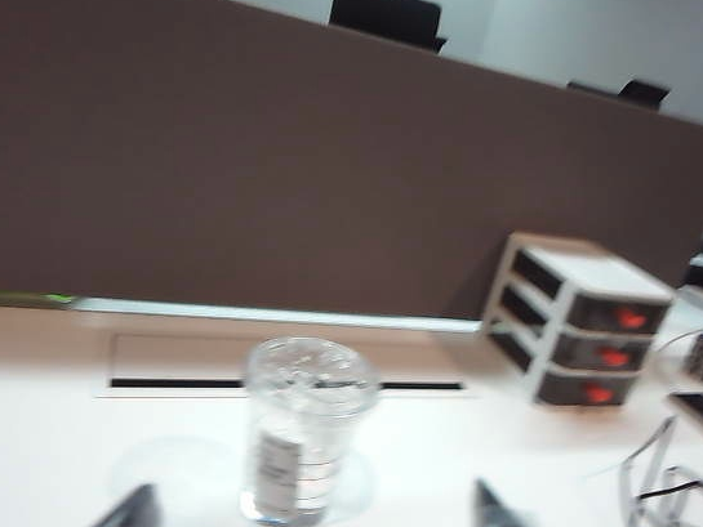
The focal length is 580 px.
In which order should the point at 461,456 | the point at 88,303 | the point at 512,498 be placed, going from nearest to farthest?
the point at 512,498
the point at 461,456
the point at 88,303

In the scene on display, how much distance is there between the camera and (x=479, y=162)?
0.686 m

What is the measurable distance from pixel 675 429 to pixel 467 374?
25.2cm

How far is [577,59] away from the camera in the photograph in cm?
359.2

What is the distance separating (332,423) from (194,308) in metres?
0.367

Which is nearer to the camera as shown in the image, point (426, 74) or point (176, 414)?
point (176, 414)

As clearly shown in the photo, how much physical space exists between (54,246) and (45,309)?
7.3 cm

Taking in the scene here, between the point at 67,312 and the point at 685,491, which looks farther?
the point at 67,312

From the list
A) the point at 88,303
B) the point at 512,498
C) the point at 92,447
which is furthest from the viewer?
the point at 88,303

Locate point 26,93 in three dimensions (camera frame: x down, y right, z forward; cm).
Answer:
(-15.1, -28.9, 53.6)

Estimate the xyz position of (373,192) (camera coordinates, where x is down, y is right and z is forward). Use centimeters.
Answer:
(-8.1, 2.5, 66.7)

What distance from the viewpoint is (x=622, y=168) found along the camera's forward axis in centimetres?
74.5

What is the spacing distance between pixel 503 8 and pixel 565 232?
345.0 cm

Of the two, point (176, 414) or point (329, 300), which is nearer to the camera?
point (176, 414)

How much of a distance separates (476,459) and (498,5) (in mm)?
3786

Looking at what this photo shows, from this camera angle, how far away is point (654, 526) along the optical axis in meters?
0.513

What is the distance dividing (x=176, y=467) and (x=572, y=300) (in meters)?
0.422

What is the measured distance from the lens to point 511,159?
27.36 inches

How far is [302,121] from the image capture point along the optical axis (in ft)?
2.008

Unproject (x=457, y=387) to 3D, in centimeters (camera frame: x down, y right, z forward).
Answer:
(14.2, 12.1, 66.3)

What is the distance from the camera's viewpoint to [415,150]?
0.658 meters

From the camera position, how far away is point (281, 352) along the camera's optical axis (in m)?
0.415

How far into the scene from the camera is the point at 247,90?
586 mm
